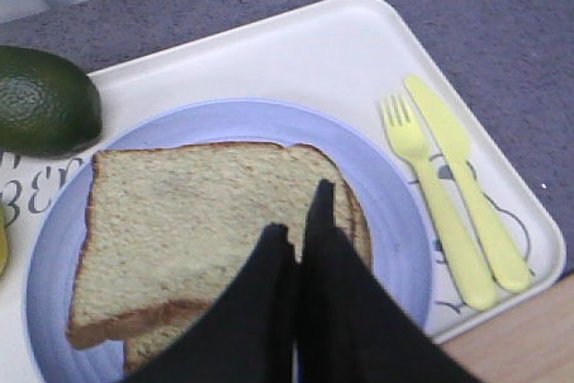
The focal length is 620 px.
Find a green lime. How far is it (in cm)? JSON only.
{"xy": [25, 100], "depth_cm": 36.3}
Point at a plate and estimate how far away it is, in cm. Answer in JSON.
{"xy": [76, 373], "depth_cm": 31.6}
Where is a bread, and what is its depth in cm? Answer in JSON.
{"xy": [178, 214], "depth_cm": 32.5}
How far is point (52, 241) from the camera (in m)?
0.349
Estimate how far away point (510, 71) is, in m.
0.485
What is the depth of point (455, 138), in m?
0.438
